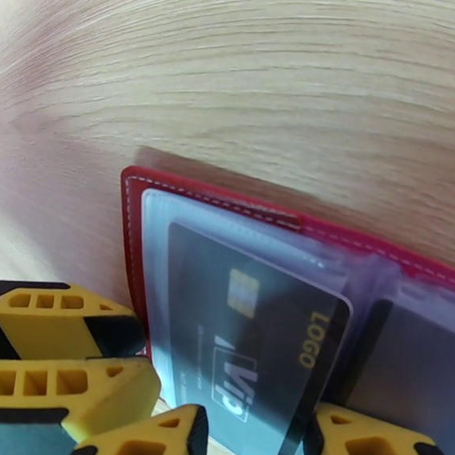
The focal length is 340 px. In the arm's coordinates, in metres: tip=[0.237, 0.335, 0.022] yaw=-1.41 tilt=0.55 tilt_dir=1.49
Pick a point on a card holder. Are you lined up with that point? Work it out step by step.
Card holder: at (215, 203)
Spot straight below the gripper: (262, 413)
Offset right in the picture ≈ -0.018 m
Offset up in the picture ≈ 0.059 m
Picture right, in the arm's axes = (cos(yaw), sin(yaw)) = (cos(-1.41), sin(-1.41)) = (0.160, -0.987)
Picture up, in the arm's axes = (-sin(yaw), cos(yaw)) = (0.987, 0.160)
Move = offset right * picture right + offset up * picture up = -0.018 * (0.160, -0.987) + 0.059 * (0.987, 0.160) = (0.055, 0.027) m
New position = tip + move = (0.237, 0.335) + (0.055, 0.027) = (0.292, 0.362) m
Length of the move = sqrt(0.055^2 + 0.027^2) = 0.061 m
Lined up (within 0.02 m)? 0.061 >= 0.02, so no
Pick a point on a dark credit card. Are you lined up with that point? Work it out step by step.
Dark credit card: at (256, 334)
Spot straight below the gripper: (262, 413)
Offset right in the picture ≈ -0.002 m
Offset up in the picture ≈ 0.028 m
Picture right, in the arm's axes = (cos(yaw), sin(yaw)) = (cos(-1.41), sin(-1.41)) = (0.160, -0.987)
Picture up, in the arm's axes = (-sin(yaw), cos(yaw)) = (0.987, 0.160)
Move = offset right * picture right + offset up * picture up = -0.002 * (0.160, -0.987) + 0.028 * (0.987, 0.160) = (0.027, 0.006) m
New position = tip + move = (0.237, 0.335) + (0.027, 0.006) = (0.264, 0.341) m
Length of the move = sqrt(0.027^2 + 0.006^2) = 0.028 m
Lined up (within 0.02 m)? 0.028 >= 0.02, so no
